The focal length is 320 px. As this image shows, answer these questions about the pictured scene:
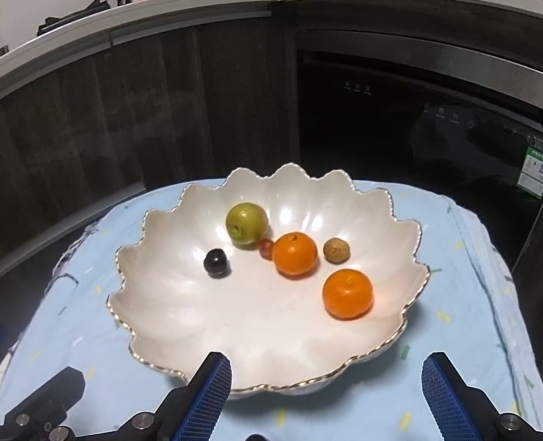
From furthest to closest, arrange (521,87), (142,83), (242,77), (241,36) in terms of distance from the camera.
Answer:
(242,77) → (241,36) → (142,83) → (521,87)

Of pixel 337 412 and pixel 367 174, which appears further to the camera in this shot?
pixel 367 174

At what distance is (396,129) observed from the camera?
531mm

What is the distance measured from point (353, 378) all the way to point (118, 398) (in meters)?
0.208

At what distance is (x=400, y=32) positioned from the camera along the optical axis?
0.434 metres

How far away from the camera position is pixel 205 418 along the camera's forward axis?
82 mm

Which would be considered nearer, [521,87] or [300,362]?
[300,362]

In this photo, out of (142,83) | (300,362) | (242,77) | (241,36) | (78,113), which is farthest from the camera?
(242,77)

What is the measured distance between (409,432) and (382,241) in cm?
18.1

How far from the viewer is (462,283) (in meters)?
0.285

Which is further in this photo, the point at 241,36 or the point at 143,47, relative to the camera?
the point at 241,36

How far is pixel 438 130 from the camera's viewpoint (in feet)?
1.485

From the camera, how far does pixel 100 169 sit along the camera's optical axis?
61.3 cm

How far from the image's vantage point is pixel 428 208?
384 millimetres

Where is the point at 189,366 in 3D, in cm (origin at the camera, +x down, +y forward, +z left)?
(11.1, 22.7, 6.8)

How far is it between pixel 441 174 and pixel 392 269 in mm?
297

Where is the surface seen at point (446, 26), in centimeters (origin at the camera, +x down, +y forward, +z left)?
(-29.9, 35.7, -23.5)

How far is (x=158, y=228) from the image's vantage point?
338 mm

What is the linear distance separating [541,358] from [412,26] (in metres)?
0.609

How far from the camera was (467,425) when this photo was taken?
2.28 inches

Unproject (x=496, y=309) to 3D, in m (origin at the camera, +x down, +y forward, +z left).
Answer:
(0.081, 0.244, -0.214)

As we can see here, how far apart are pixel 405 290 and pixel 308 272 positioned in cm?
11.2

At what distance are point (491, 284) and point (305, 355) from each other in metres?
0.211
